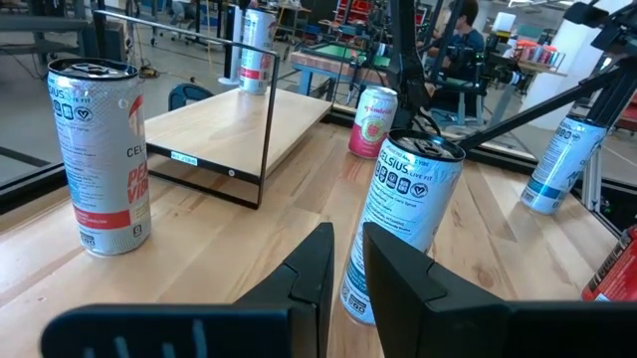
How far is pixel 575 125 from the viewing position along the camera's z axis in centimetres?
47.6

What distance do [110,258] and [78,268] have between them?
24 millimetres

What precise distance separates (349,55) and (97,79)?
6.006 feet

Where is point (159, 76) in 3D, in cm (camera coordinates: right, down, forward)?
(-183.8, -120.7, 365.7)

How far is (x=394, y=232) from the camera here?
0.225 meters

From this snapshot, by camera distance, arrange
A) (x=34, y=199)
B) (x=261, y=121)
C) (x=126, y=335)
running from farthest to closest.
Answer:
(x=261, y=121)
(x=34, y=199)
(x=126, y=335)

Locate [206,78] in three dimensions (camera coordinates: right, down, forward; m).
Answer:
(-1.385, -1.258, 3.897)

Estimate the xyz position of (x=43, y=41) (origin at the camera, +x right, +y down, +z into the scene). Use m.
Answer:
(-2.672, -1.353, 3.074)

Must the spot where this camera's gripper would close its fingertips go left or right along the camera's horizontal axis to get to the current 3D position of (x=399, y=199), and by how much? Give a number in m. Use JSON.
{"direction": "right", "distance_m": 0.043}

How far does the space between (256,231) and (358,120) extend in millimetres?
306

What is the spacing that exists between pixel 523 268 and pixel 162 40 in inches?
243.96

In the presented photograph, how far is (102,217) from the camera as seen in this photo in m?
0.262

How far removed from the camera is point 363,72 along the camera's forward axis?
172.3 cm

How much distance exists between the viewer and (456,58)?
6.704 feet

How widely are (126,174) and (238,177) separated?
135 mm

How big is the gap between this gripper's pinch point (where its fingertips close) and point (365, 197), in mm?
370

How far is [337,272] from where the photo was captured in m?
0.323

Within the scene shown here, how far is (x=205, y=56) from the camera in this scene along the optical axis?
5.221m

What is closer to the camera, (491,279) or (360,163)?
(491,279)

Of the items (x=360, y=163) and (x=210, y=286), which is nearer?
(x=210, y=286)

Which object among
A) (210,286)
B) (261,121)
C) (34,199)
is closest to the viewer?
(210,286)

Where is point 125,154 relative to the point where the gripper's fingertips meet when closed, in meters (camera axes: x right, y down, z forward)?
(-0.161, -0.040, 0.138)

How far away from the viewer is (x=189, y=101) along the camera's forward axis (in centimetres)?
62.9

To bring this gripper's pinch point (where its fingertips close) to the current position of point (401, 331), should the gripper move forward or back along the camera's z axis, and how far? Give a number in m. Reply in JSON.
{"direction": "back", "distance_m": 0.039}

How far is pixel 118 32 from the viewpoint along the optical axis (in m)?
2.768

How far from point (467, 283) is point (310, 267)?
0.033m

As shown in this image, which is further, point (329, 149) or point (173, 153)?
point (329, 149)
